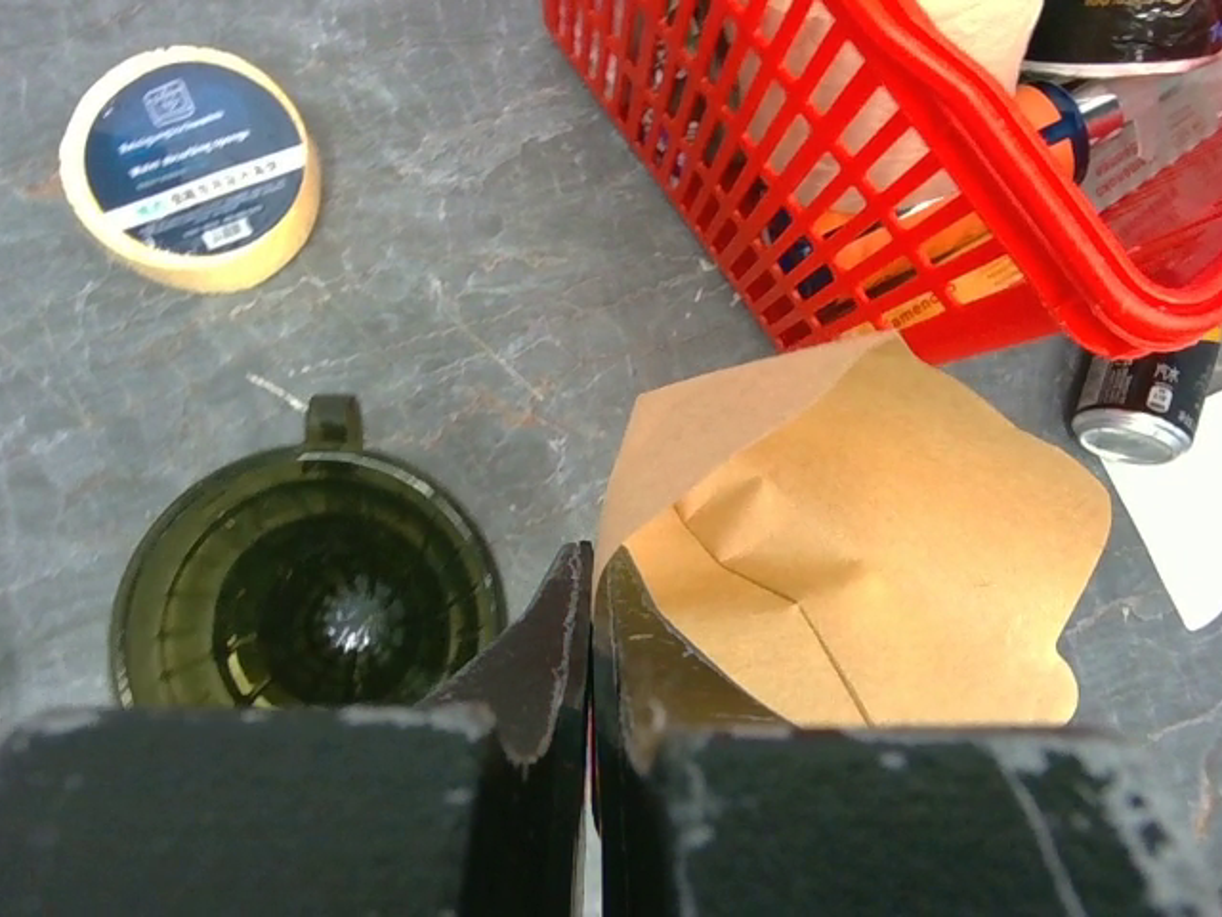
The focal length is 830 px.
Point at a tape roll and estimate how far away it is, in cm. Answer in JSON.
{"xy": [189, 167], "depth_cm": 37.0}
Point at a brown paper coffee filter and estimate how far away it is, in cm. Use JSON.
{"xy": [863, 533], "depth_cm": 14.6}
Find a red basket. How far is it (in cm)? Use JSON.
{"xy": [1129, 277], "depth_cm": 20.2}
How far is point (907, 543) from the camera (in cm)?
14.6
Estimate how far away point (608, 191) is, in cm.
44.5
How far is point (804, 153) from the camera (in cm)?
30.0
